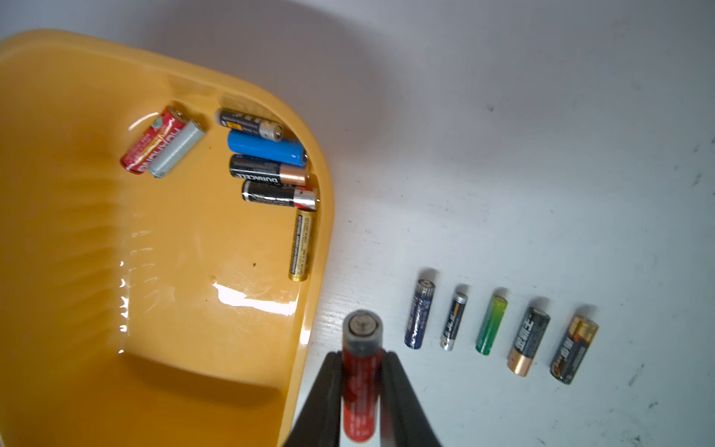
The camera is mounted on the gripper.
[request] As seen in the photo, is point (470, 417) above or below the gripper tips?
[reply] Below
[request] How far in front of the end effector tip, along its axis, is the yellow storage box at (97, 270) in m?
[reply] Approximately 0.075 m
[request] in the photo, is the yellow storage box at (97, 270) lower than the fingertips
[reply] No
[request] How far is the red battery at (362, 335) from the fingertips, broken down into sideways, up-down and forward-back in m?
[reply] 0.001 m to the right; 0.021 m up; 0.005 m back
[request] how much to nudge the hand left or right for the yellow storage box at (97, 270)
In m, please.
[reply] 0.178 m to the left
